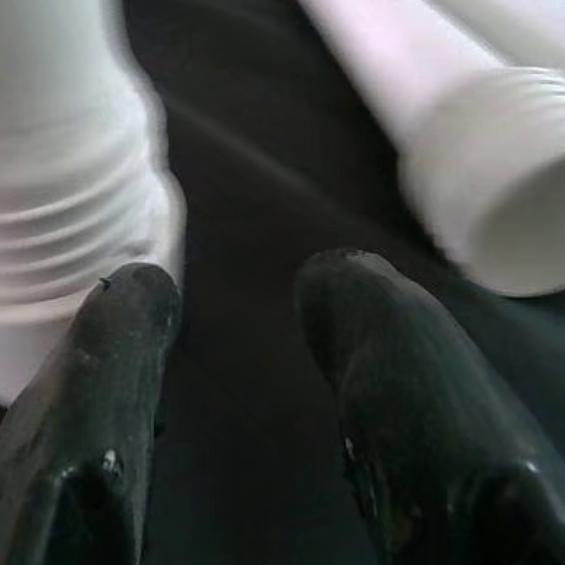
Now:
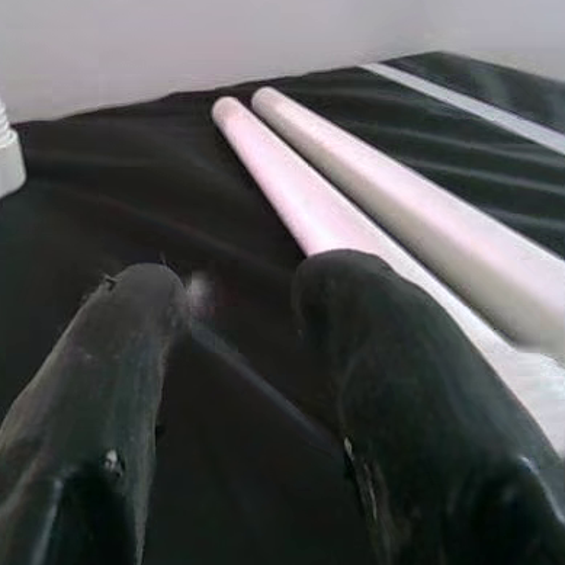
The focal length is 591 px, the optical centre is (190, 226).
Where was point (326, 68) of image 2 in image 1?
out of view
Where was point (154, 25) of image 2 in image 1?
out of view
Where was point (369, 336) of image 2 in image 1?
on the gripper
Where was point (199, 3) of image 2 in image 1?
out of view
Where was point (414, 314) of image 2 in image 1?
on the gripper
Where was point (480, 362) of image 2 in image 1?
on the gripper
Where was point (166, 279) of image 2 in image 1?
on the gripper
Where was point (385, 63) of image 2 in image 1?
out of view
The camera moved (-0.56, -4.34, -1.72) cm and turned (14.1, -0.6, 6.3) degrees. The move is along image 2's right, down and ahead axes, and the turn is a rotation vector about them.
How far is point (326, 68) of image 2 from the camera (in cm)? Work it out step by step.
Same point in image 1: out of view, so can't triangulate
Depth by eye ≈ 57.1 cm
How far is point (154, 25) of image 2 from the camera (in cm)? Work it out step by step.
Same point in image 1: out of view, so can't triangulate
Depth by eye ≈ 52.4 cm
